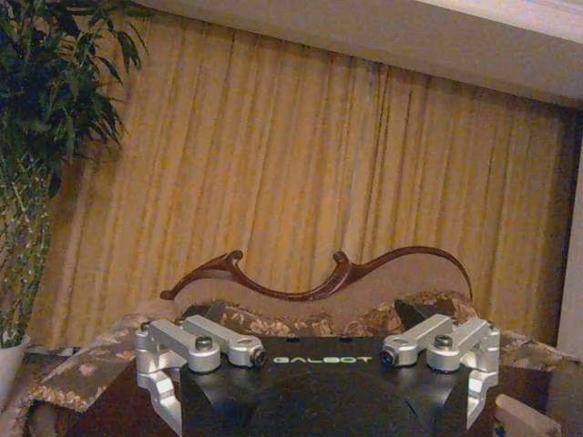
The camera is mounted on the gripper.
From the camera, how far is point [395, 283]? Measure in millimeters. Roughly 1917 mm.
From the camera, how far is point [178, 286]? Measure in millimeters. Roughly 1818 mm.
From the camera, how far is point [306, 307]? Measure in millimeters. Roughly 1837 mm.
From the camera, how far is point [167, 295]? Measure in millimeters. Roughly 1805 mm.
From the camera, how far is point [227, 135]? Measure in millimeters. Roughly 2399 mm.
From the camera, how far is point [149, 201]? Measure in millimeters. Roughly 2331 mm.
